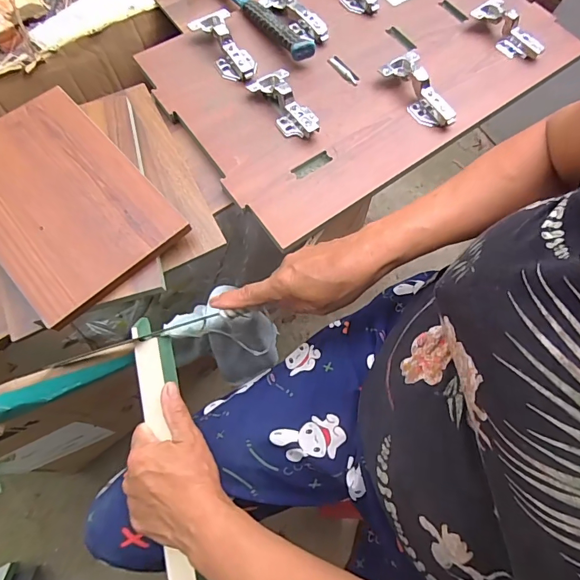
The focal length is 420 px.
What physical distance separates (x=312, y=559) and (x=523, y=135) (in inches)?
14.76

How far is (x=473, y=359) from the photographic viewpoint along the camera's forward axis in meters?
0.25

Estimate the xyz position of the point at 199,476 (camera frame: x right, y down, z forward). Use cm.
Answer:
(-7.6, 15.6, 38.4)

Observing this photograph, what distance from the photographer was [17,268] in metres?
0.44

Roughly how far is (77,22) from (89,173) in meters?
1.10

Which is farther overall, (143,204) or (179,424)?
(143,204)

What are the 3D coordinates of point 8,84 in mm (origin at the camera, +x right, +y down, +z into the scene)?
(-377, -280, 564)

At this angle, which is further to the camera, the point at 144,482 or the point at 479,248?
the point at 144,482

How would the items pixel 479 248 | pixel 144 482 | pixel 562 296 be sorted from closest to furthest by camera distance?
pixel 562 296 < pixel 479 248 < pixel 144 482

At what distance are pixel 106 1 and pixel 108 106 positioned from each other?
109.0cm

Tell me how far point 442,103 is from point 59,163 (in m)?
0.47

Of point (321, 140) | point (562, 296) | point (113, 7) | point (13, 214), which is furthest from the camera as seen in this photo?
point (113, 7)

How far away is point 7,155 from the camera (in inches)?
18.62

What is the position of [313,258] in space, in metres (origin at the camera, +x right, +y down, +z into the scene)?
(0.022, -0.031, 0.382)

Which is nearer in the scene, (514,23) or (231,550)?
(231,550)

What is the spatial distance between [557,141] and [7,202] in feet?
1.74

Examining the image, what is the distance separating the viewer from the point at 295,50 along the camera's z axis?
1.706 ft

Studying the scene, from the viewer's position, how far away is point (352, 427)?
1.368 ft

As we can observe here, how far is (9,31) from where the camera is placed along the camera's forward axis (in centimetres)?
121.7

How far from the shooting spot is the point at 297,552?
0.33 m

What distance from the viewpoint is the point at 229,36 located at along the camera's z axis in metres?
0.53

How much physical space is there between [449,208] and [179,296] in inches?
26.10

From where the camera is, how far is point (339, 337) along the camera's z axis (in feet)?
1.51
